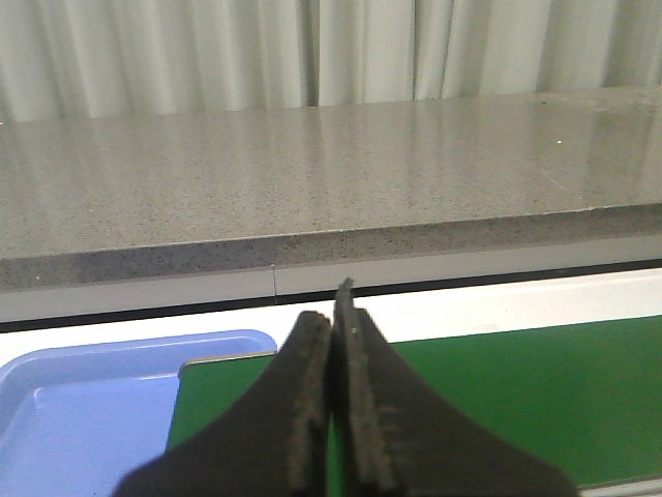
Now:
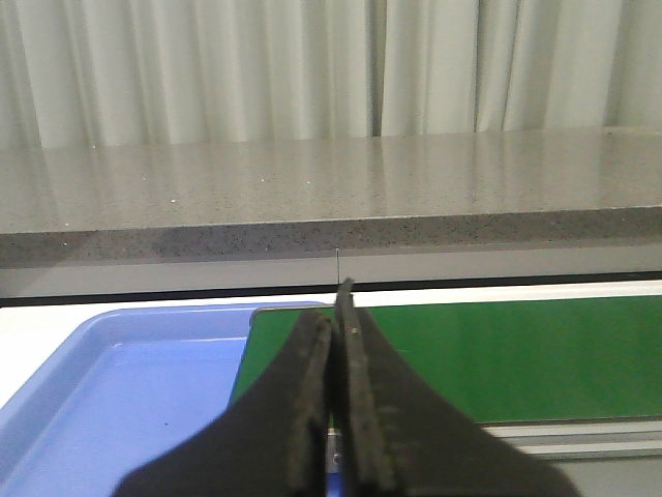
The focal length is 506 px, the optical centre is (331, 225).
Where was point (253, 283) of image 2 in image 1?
[186, 301]
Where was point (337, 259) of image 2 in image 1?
[273, 272]
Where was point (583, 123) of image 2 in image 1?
[520, 89]
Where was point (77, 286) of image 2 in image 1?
out of view
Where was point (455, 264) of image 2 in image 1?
[392, 272]
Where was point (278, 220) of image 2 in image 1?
[208, 238]
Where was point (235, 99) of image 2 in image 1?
[157, 68]
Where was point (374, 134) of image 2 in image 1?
[311, 102]
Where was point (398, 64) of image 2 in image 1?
[333, 29]
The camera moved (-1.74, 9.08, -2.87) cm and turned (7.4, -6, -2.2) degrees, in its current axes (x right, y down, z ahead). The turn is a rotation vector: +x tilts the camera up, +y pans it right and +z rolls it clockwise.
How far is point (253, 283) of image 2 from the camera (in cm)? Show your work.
In image 1: (186, 301)
Lens distortion: small
With the camera's turn undone = (186, 301) rotated by (-7.4, 6, 2.2) degrees = (235, 362)
Shift in y = 362 - 283 = 79 px
Pixels from centre = 362 - 225 = 137 px
Depth = (focal length * move down - pixels from centre * move ahead) / shift = (506 * 9.08 - 137 * (-2.87)) / 79 = (4594.48 - (-393.19)) / 79 = 4987.67 / 79 = 63.1 cm
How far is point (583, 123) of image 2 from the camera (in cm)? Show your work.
In image 1: (520, 89)
Lens distortion: small
With the camera's turn undone = (520, 89) rotated by (-7.4, 6, 2.2) degrees = (581, 161)
Shift in y = 161 - 123 = 38 px
Pixels from centre = 161 - 225 = -64 px
Depth = (focal length * move down - pixels from centre * move ahead) / shift = (506 * 9.08 - (-64) * (-2.87)) / 38 = (4594.48 - 183.68) / 38 = 4410.8 / 38 = 116.1 cm
